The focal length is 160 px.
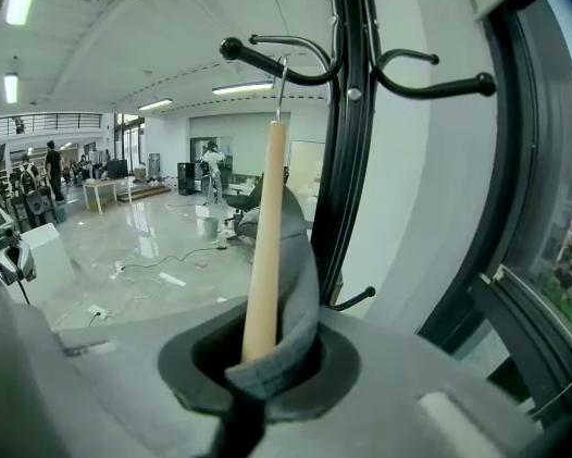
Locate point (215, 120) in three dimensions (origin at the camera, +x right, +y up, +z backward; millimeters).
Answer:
(-1870, 2967, -3642)

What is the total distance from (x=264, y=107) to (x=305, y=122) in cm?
110.2

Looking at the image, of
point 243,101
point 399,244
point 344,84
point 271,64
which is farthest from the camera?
point 243,101

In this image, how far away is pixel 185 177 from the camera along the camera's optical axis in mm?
4133

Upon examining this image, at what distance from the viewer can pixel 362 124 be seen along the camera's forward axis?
0.14 m

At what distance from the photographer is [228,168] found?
4.13 meters

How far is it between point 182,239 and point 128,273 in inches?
36.38

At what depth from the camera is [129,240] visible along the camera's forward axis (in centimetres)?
182.2

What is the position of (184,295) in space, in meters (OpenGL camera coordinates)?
(-0.939, -0.650, -1.333)

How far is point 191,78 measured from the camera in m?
2.09

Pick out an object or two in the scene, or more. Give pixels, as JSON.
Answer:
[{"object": "thin hook", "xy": [281, 82]}]

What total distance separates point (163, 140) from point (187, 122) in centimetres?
104.9

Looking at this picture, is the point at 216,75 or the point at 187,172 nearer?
the point at 216,75

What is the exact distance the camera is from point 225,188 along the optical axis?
14.131ft

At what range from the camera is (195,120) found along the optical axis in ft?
11.99

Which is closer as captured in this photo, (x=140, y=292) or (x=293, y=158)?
(x=140, y=292)

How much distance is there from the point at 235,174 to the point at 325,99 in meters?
3.04

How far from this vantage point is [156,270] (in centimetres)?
150.5
